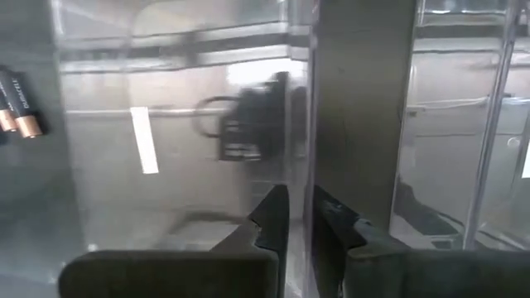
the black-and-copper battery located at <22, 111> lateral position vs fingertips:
0.170 m to the left
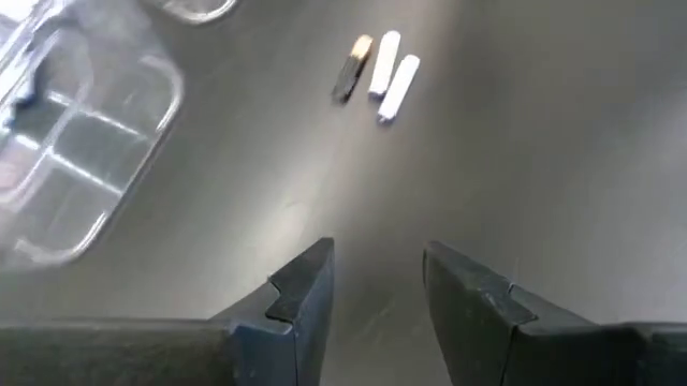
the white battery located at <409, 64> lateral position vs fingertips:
0.029 m to the right
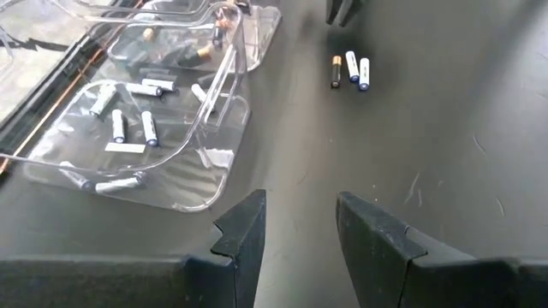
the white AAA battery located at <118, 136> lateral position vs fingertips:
0.181 m to the left
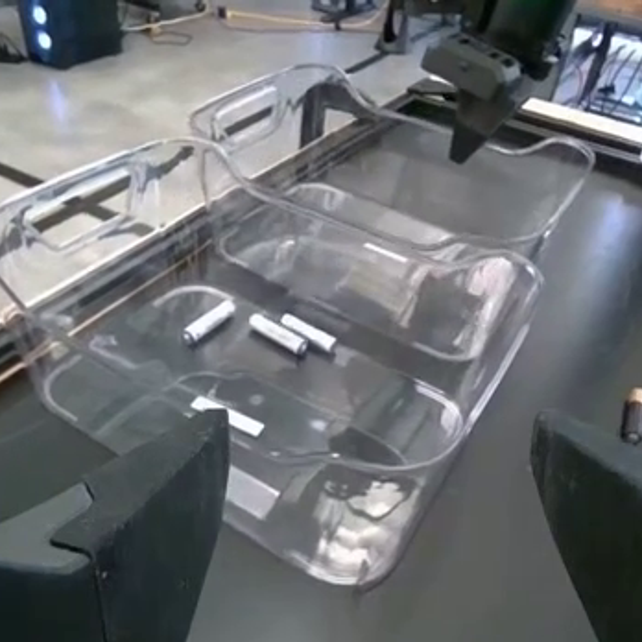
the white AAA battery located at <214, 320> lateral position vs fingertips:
0.088 m to the left
